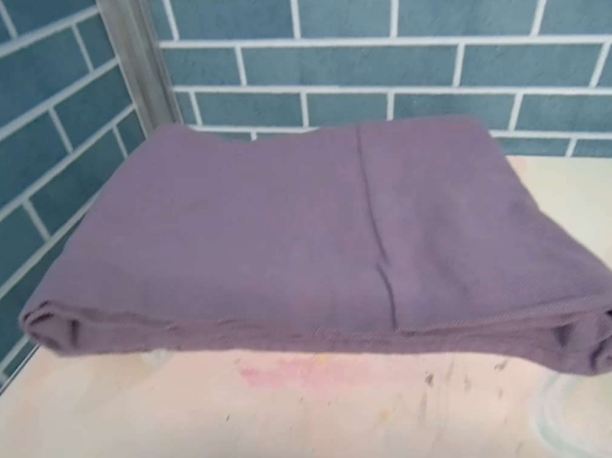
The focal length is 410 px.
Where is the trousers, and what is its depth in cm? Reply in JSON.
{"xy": [307, 246], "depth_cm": 26.6}
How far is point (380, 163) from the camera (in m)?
0.34
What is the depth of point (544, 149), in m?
0.40
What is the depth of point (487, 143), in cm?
35.0
